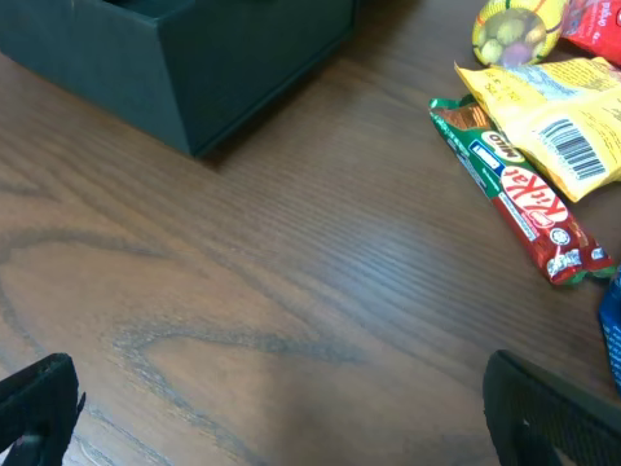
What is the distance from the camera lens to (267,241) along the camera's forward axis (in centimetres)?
22.8

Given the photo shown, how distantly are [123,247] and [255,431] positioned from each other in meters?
0.12

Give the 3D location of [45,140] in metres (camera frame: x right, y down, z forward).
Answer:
(-0.170, -0.060, 0.255)

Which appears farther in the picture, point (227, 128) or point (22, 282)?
point (227, 128)

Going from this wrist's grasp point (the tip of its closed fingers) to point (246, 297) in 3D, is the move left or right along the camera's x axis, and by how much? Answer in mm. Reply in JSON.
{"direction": "left", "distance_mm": 24}

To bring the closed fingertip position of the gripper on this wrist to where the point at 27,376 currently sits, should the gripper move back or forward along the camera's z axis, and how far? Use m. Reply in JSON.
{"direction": "back", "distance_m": 0.019}

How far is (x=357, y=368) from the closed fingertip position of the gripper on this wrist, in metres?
0.11

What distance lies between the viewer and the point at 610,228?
9.92 inches

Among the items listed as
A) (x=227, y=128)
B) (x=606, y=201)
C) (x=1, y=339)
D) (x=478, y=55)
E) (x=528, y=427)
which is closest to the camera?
(x=528, y=427)

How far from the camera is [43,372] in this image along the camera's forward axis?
80 mm

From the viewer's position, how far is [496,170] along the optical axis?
246 millimetres

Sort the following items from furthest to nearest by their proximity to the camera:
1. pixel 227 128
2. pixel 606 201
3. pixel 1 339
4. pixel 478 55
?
1. pixel 478 55
2. pixel 606 201
3. pixel 227 128
4. pixel 1 339

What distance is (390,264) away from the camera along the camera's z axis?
0.23 metres

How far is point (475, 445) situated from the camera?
18.2cm

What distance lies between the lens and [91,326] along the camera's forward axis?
19.4 centimetres

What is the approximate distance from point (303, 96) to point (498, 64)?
0.487 ft

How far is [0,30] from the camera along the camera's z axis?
26.1 cm

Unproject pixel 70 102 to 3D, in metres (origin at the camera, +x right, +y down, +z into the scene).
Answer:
(-0.166, -0.090, 0.275)

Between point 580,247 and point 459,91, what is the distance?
0.474ft

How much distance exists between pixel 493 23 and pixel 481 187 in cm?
13.3

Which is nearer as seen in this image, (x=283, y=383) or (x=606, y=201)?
(x=283, y=383)

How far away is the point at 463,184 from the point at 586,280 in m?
0.08

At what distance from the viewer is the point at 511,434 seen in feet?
0.28

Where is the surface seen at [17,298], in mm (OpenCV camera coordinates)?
(-147, 33, 198)

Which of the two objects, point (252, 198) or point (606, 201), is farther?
point (606, 201)

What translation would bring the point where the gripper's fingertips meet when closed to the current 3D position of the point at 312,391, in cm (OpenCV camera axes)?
(0.9, 3.6, 9.4)

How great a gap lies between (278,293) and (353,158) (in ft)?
0.34
